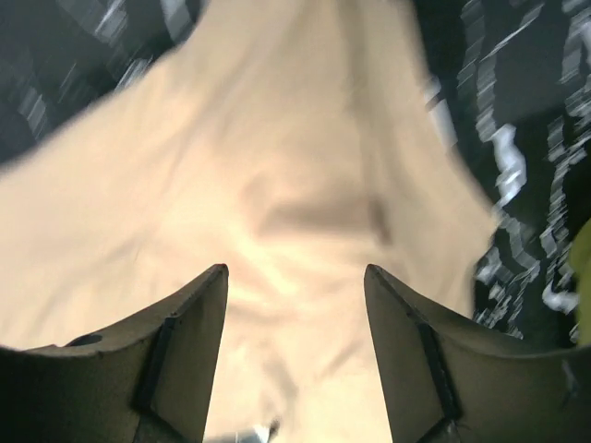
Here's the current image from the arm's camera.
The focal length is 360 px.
Which of the spot at <209, 110> and the spot at <532, 340> is the camera farther from? Answer in a sentence.
Answer:
Comparing how far the spot at <209, 110> and the spot at <532, 340> are from the camera, the farther is the spot at <532, 340>.
Please tell me the depth of the spot at <137, 383> as seen from the camera. A rough figure will do. Answer in a sentence.
Answer:
The camera is separated from the spot at <137, 383> by 7 centimeters.
Any idea how far the spot at <280, 373> is from the spot at <273, 173>? A rough figure will do. Reply in plain English.
Answer:
Straight-line distance, the spot at <280, 373> to the spot at <273, 173>: 19 centimeters.
Estimate how far from the lens the spot at <361, 137> is. A rough figure will do. Answer in a sentence.
Answer:
The spot at <361, 137> sits 24 centimeters from the camera.
In this photo, does the spot at <200, 395> lie less than 30 centimeters from the point the shot was taken from?
Answer:
Yes
Could you estimate how far the spot at <280, 373> is from the camera? A rough figure will do. Answer in a sentence.
Answer:
The image puts the spot at <280, 373> at a depth of 34 centimeters.
